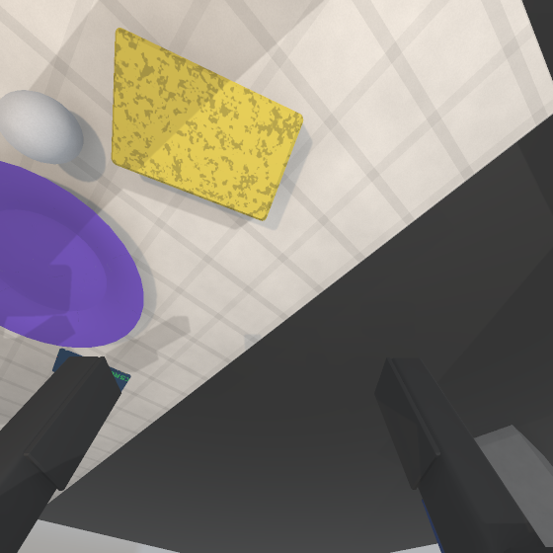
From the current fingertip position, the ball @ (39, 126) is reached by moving twelve centimetres left, eight centimetres up and ten centimetres forward.
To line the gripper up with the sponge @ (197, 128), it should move four centimetres left and eight centimetres up.
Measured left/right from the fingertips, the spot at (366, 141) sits eight centimetres right.
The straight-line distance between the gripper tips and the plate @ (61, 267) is twenty-four centimetres.
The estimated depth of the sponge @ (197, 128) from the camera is fifteen centimetres.
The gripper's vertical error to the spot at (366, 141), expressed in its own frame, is eight centimetres up.
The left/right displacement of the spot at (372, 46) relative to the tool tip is seven centimetres right.
